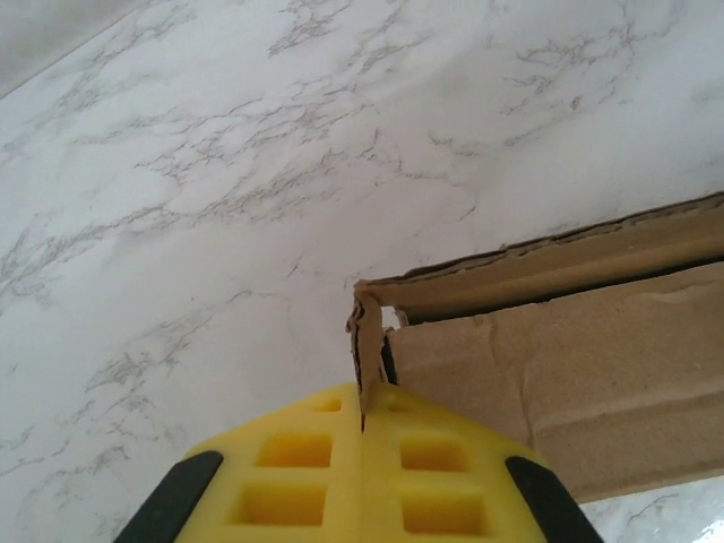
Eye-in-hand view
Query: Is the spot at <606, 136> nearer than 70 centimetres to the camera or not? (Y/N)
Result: Y.
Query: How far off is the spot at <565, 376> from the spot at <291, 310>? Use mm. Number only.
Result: 215
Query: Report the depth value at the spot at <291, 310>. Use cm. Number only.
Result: 30.2
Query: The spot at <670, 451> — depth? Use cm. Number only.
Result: 10.0
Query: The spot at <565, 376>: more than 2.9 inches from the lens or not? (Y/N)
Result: Y.
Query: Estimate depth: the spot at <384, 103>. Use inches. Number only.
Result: 14.0
